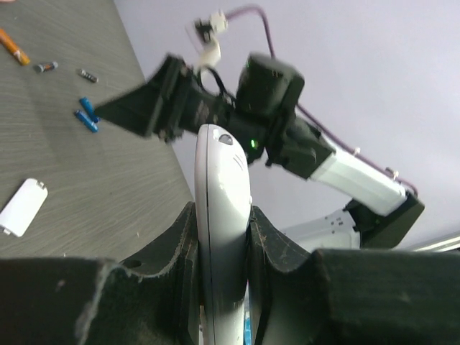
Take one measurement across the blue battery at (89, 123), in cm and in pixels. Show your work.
Real span ≈ 4.2 cm
Edges: (76, 111), (97, 131)
Apparent span = √((97 − 76)² + (131 − 111)²) = 29 px
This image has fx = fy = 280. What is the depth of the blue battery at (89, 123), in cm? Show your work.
Distance from the camera = focal length × real span / apparent span = 280 × 4.2 / 29 = 40.6 cm
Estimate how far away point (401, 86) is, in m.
0.748
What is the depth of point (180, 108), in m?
0.331
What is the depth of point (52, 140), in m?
0.350
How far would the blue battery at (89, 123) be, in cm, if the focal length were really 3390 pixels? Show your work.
Distance from the camera = focal length × real span / apparent span = 3390 × 4.2 / 29 = 491.0 cm
